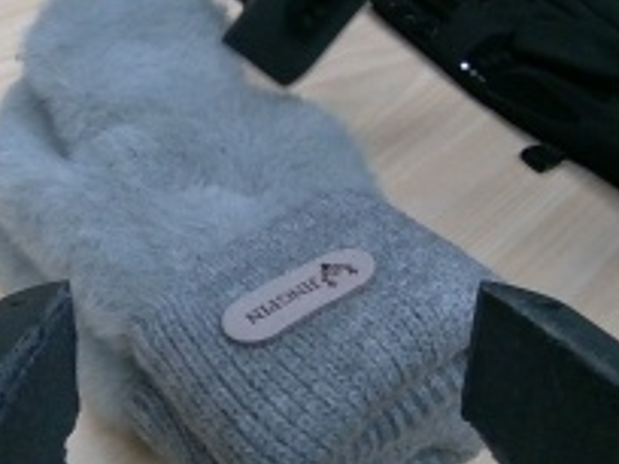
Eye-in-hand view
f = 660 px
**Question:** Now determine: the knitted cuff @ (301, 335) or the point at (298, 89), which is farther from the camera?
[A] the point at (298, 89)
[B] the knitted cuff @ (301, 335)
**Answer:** [A] the point at (298, 89)

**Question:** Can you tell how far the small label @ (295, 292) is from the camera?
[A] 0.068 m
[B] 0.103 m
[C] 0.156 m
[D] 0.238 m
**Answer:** [C] 0.156 m

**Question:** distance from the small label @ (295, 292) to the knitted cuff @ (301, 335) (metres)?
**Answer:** 0.011 m

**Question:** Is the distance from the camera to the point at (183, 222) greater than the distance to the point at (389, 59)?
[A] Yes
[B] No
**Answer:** [B] No

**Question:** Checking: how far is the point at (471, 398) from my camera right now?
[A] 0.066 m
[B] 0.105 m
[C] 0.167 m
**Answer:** [B] 0.105 m

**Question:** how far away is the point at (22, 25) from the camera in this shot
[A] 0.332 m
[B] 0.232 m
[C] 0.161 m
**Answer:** [A] 0.332 m

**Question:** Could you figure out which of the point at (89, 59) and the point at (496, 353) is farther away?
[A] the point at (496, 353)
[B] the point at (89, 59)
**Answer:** [B] the point at (89, 59)

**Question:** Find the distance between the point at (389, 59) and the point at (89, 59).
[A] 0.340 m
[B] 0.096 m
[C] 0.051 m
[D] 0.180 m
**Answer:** [D] 0.180 m

